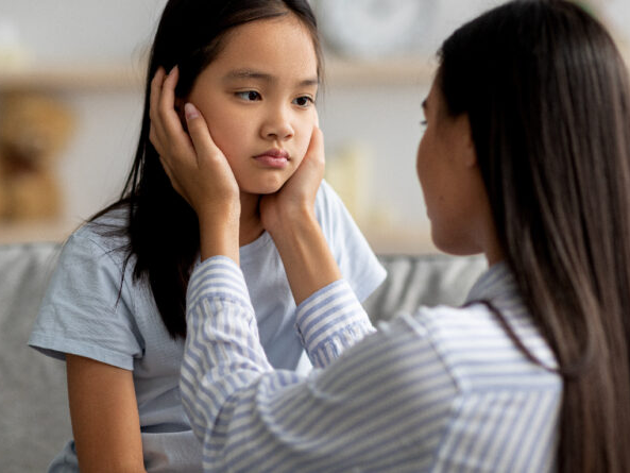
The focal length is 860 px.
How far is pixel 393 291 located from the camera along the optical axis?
64.0 inches

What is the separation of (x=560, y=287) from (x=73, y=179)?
2822mm

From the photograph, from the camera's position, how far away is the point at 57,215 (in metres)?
3.27

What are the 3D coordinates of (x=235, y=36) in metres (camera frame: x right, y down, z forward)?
(-0.10, -0.26, 1.10)

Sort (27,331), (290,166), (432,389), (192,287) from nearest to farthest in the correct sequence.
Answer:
(432,389) < (192,287) < (290,166) < (27,331)

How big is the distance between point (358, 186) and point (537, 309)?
2.41 meters

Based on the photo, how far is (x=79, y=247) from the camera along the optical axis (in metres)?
1.12

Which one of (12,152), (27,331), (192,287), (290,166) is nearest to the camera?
(192,287)

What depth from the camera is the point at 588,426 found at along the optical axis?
787 millimetres

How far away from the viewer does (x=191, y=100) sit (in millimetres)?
1136

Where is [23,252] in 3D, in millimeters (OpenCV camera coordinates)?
(-562, 31, 1642)

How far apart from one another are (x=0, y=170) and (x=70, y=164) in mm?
271

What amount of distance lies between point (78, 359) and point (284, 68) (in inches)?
17.9

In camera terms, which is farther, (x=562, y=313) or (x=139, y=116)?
(x=139, y=116)

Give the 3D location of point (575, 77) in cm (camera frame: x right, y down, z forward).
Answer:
(25, -16, 84)

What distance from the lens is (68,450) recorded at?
119 cm

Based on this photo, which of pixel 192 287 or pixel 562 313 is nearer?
pixel 562 313

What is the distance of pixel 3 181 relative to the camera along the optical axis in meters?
3.20

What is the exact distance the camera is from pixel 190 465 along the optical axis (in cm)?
113

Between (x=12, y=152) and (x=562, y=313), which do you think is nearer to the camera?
(x=562, y=313)

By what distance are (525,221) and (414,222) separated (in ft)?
8.08

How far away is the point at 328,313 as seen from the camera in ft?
3.62

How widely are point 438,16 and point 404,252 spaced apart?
0.90 m
